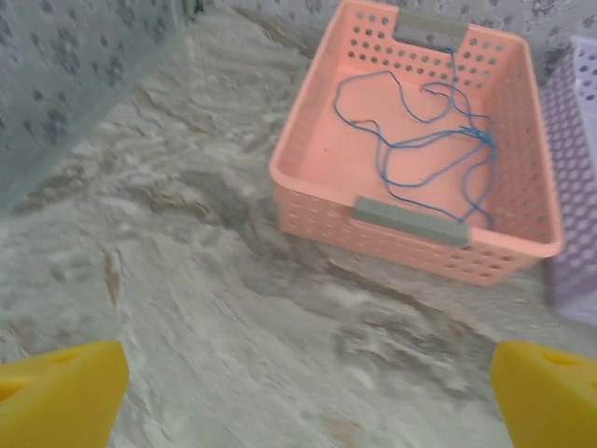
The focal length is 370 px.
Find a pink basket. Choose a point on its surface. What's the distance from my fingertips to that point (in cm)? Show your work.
Where the fingertips would meet: pixel (308, 362), depth ≈ 9.3 cm
Pink basket: pixel (317, 219), depth ≈ 28.6 cm
Ahead = object depth - fingertip depth = 28.6 - 9.3 = 19.3 cm
Right of the fingertips ≈ 1.0 cm
Down from the fingertips ≈ -3.9 cm
Total distance = √(ahead² + right² + down²) = √(19.3² + 1.0² + (-3.9)²) = 19.7 cm
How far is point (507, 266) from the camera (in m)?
0.274
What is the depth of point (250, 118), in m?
0.409
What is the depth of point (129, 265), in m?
0.297
